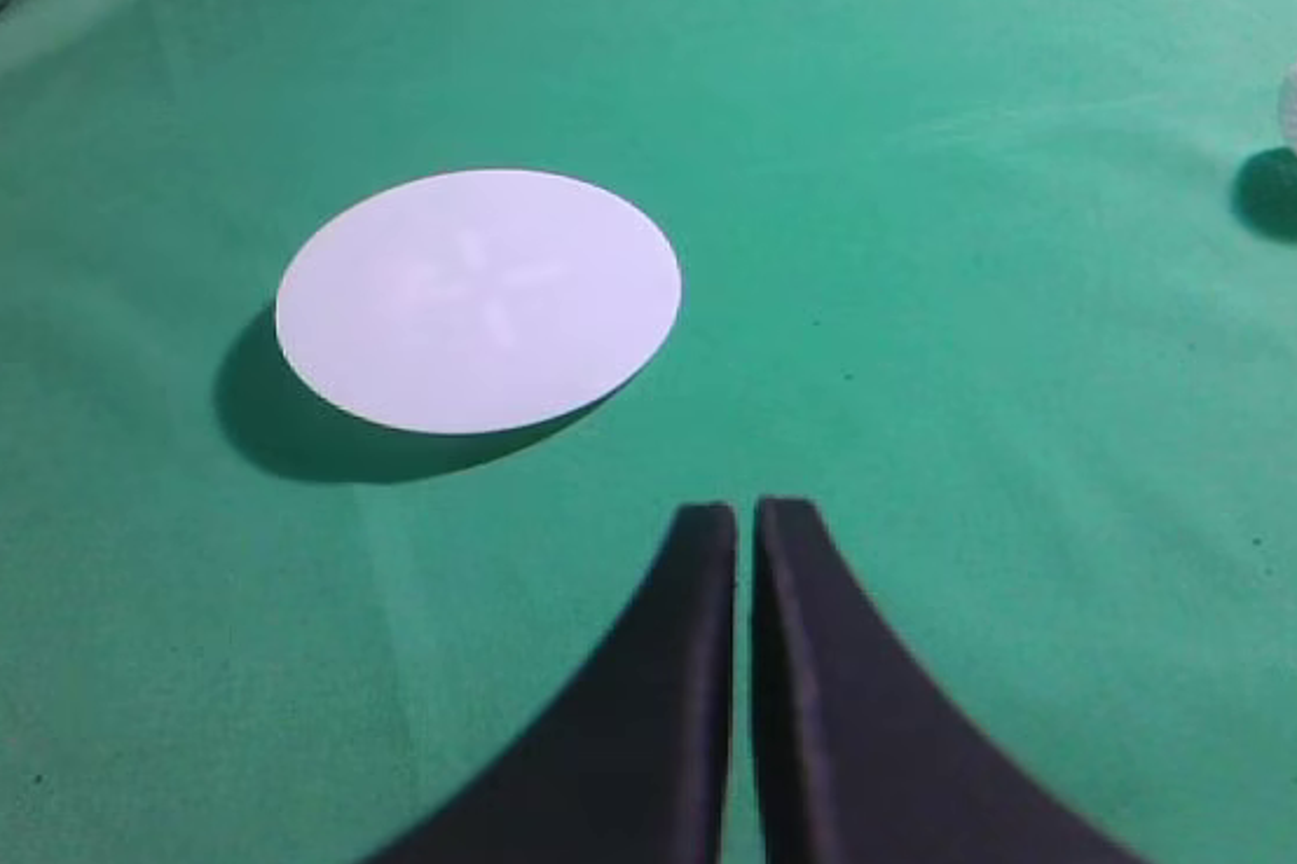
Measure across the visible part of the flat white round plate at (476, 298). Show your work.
Real span ≈ 11.7 cm
Opposite edges: (275, 316), (679, 287)
Span in pixels = √((679 - 275)² + (316 - 287)²) = 405 px
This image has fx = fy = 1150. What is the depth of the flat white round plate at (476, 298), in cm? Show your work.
Distance from the camera = focal length · real span / span in pixels = 1150 · 11.7 / 405 = 33.2 cm
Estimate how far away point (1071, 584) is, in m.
0.258
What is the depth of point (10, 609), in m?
0.282
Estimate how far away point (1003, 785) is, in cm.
7.0
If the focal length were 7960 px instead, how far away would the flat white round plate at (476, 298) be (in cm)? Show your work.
Distance from the camera = focal length · real span / span in pixels = 7960 · 11.7 / 405 = 230.0 cm
